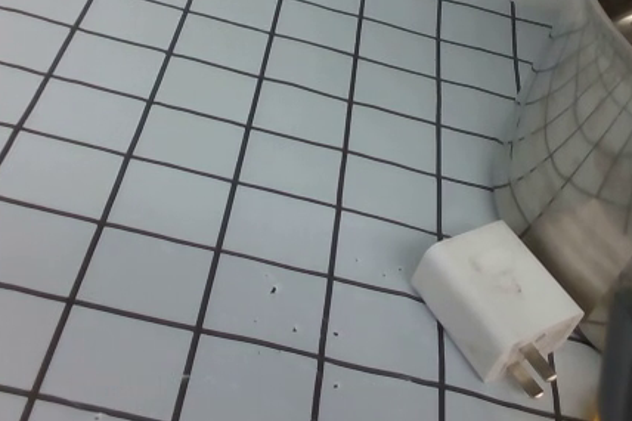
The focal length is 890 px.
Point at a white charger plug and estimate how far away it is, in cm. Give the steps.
Location: (501, 306)
Edges: (458, 345), (545, 269)
Span in pixels = √((545 - 458)² + (345 - 269)²) = 116 px
True span ≈ 5.8 cm
Depth = focal length × true span / span in pixels = 890 × 5.8 / 116 = 44.5 cm
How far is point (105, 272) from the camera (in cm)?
41.4
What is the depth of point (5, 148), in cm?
45.1
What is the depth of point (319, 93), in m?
0.56
